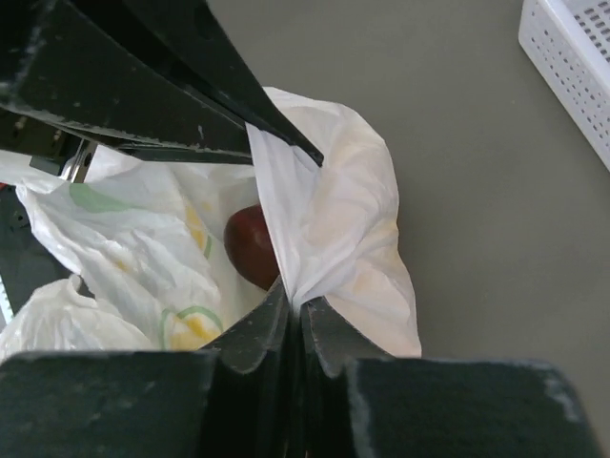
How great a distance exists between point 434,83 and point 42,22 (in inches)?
15.90

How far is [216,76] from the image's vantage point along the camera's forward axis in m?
0.107

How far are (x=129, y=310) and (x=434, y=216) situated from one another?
29.4 centimetres

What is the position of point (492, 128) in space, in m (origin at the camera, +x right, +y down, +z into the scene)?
(0.193, -0.107, 0.383)

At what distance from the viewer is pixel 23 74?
62 millimetres

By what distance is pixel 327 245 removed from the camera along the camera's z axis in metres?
0.137

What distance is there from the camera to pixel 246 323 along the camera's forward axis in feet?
0.308

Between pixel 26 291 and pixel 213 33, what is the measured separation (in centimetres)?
44.5

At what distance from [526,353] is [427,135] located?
23.2 cm

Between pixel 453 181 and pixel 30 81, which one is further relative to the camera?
pixel 453 181

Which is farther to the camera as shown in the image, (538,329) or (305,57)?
(305,57)

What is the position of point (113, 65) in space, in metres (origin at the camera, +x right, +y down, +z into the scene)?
(-0.041, -0.036, 0.079)

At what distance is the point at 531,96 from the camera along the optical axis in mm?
383

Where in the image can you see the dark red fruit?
[250,246]

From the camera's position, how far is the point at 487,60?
0.396m

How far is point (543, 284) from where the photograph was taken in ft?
1.152

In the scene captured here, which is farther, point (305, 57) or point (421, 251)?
point (305, 57)

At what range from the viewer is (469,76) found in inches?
15.56
